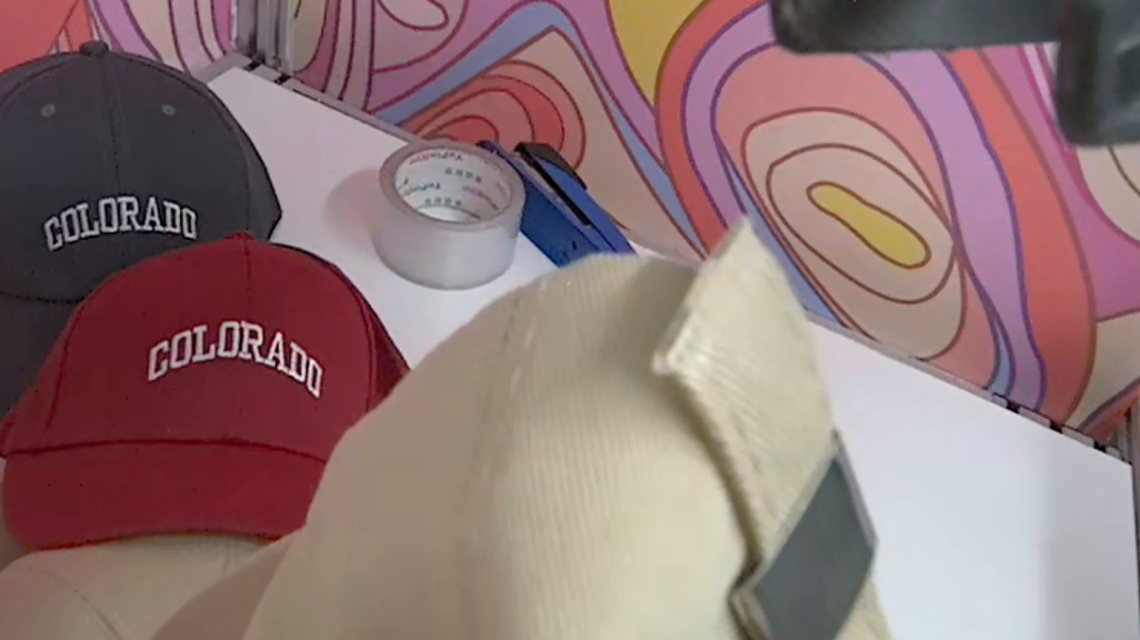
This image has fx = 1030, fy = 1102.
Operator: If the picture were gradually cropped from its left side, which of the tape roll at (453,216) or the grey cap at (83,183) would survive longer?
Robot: the tape roll
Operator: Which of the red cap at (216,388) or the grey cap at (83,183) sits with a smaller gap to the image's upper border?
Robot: the grey cap
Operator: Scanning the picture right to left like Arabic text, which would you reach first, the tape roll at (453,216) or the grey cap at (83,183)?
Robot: the tape roll
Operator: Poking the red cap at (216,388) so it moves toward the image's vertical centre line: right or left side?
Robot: left
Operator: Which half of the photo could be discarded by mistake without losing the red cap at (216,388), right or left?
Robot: right
